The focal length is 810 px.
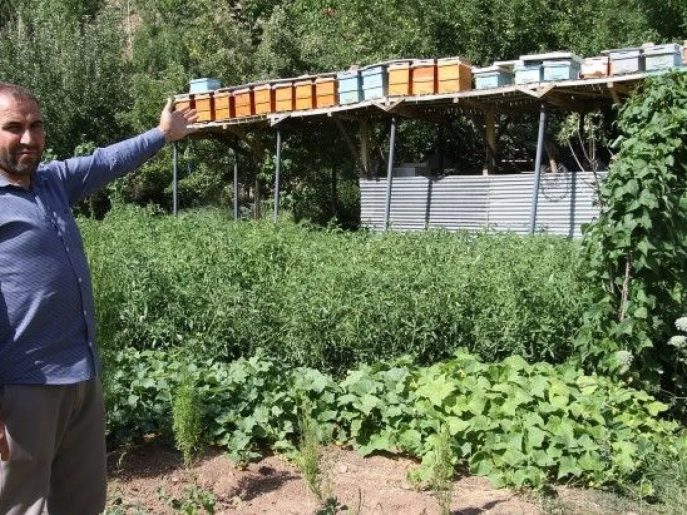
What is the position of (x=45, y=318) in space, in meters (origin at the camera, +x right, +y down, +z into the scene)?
(-0.94, 0.19, 2.56)

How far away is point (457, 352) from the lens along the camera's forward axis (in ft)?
15.0

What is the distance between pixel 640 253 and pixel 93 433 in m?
3.23

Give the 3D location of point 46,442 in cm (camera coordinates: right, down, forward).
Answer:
(-94, 59, 257)

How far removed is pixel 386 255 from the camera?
6.65 meters

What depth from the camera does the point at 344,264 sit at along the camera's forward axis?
624 centimetres

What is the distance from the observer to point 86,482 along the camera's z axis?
2.81 metres

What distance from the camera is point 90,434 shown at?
282 centimetres

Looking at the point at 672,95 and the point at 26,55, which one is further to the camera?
the point at 26,55

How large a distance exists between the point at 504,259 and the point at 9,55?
1854 cm

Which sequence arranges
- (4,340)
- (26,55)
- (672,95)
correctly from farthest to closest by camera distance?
(26,55) > (672,95) > (4,340)

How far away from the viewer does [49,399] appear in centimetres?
257

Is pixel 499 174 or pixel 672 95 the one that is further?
pixel 499 174

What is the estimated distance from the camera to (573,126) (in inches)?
440

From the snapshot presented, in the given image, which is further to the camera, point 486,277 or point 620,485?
point 486,277

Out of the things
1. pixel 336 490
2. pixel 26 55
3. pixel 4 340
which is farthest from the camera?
pixel 26 55

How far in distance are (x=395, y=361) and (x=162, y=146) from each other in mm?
2050

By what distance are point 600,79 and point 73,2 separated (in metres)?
30.3

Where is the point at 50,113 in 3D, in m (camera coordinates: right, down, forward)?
(-7.36, -3.62, 20.36)

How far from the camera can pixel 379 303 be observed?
16.8 feet

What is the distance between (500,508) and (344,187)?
16.4 m

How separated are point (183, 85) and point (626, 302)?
1747 centimetres

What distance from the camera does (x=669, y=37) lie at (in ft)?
58.3
